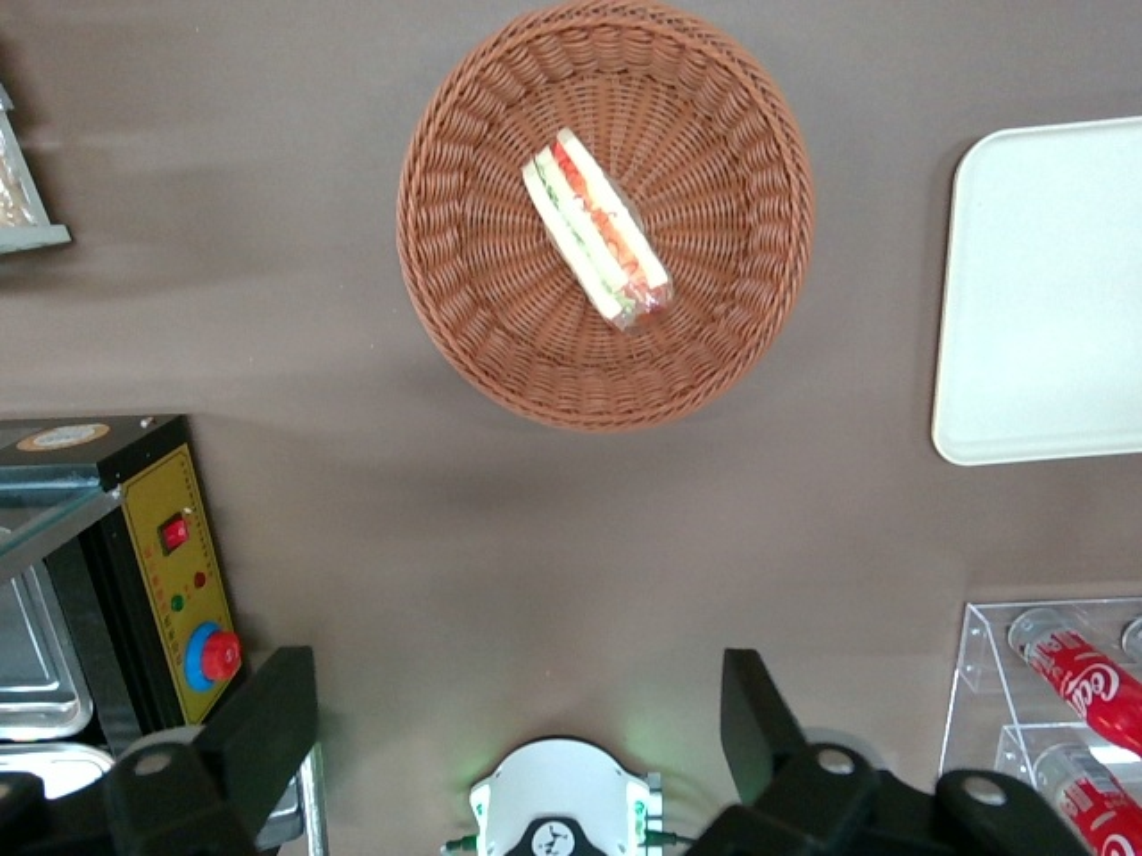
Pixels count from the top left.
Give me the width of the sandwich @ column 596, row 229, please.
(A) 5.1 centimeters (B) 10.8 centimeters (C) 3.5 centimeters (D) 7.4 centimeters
A
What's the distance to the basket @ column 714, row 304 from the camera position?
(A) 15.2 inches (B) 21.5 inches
B
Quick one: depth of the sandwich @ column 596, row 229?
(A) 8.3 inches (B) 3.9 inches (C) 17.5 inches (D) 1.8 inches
C
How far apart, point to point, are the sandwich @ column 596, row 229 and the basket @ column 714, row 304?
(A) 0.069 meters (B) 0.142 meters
B
